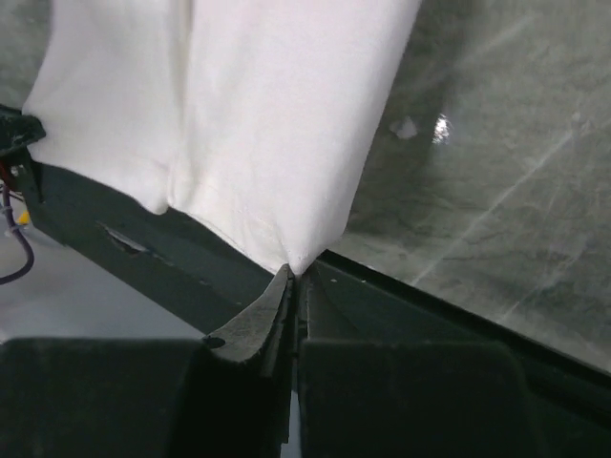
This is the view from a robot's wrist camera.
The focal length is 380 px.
the spot at (336,344) distance from lens (cm): 3.4
depth to the spot at (299,319) (cm): 9.3
camera depth of the spot at (15,135) (cm): 22.5
depth reading for the spot at (230,101) (cm): 17.5
sensor-to-spot at (305,25) distance (cm): 14.5
the spot at (31,179) depth estimate (cm): 35.4
Distance (the spot at (15,135), the spot at (230,101)) (cm): 15.0
est. distance the spot at (305,25) to the spot at (272,340) (cm): 12.3
